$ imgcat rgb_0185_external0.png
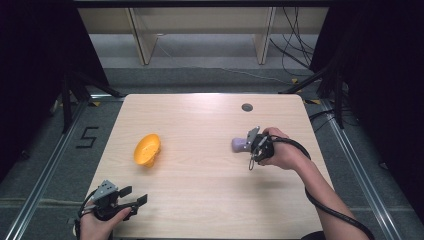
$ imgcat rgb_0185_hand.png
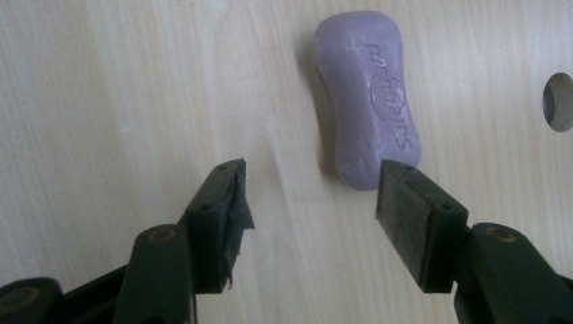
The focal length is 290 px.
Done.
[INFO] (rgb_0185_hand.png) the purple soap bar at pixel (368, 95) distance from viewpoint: 14.0 centimeters
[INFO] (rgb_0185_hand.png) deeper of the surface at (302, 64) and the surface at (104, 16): the surface at (302, 64)
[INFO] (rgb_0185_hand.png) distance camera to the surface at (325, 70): 14.9 centimeters
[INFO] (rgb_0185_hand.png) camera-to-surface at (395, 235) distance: 9.1 centimeters
